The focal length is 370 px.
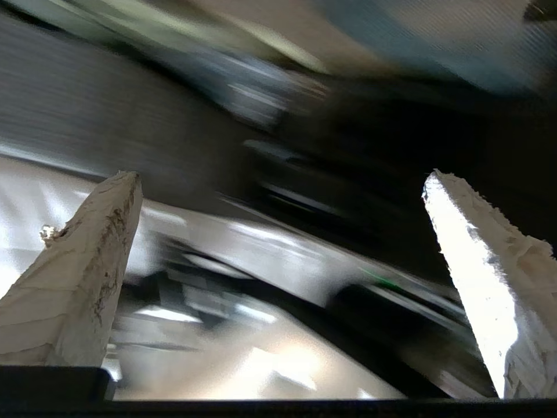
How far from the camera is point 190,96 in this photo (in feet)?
2.366

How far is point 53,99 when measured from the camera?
0.555 meters

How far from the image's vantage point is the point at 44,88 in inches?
21.35

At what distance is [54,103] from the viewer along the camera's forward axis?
1.830 ft

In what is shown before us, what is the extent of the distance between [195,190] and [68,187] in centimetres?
25.3

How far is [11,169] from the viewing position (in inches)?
21.51

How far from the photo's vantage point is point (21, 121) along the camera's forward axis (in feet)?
1.755

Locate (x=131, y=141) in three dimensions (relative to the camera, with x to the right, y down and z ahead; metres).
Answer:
(-0.271, -0.124, 0.664)

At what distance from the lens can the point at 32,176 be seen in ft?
1.864

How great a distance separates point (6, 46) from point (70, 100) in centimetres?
10.8

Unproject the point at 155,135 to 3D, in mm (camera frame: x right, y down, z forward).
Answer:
(-237, -140, 692)

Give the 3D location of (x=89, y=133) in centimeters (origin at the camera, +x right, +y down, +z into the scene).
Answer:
(-32.3, -12.8, 60.8)

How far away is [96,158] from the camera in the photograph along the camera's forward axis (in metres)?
0.629

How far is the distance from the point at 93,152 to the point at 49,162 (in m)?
0.072

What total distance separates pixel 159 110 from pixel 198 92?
0.299 feet

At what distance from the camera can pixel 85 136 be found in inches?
23.78

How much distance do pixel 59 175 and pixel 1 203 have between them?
0.313 feet

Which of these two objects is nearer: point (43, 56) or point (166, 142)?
point (43, 56)

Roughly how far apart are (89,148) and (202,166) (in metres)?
0.233
